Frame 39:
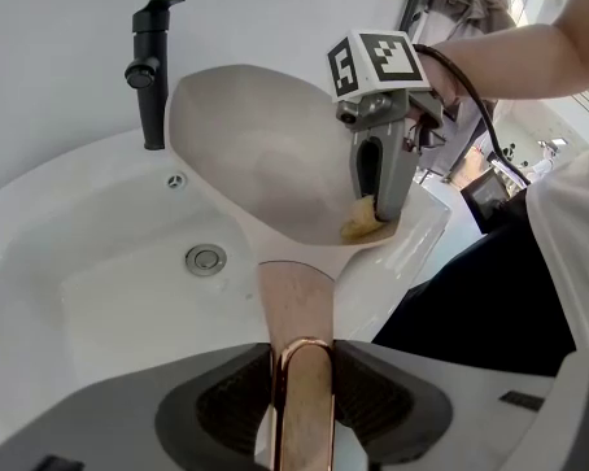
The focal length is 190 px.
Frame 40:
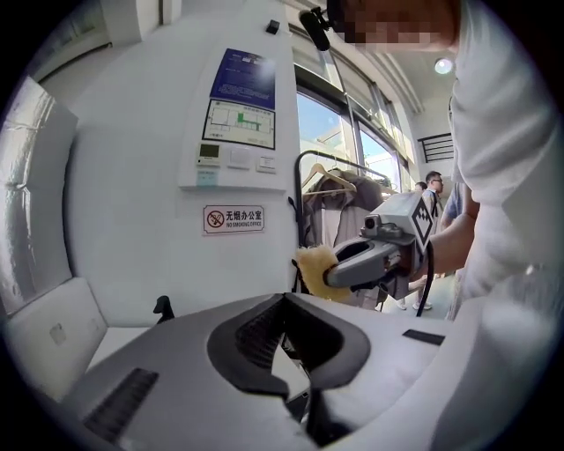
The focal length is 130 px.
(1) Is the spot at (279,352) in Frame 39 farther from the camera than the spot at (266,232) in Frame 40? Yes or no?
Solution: No.
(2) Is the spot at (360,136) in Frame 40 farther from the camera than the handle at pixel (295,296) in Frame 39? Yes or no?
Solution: Yes.
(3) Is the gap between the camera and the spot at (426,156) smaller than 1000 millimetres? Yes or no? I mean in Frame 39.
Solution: Yes.
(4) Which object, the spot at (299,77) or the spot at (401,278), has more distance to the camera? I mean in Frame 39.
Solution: spot at (299,77)
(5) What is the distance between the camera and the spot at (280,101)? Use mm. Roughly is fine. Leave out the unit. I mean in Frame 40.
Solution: 534
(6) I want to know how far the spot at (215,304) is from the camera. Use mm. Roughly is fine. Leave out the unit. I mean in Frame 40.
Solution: 480
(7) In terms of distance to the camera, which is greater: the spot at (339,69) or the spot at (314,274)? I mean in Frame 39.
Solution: spot at (339,69)
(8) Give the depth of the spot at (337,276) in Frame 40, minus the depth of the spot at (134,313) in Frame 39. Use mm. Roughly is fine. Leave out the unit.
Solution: -74
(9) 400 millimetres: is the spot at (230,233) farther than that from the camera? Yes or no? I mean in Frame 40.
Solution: Yes.
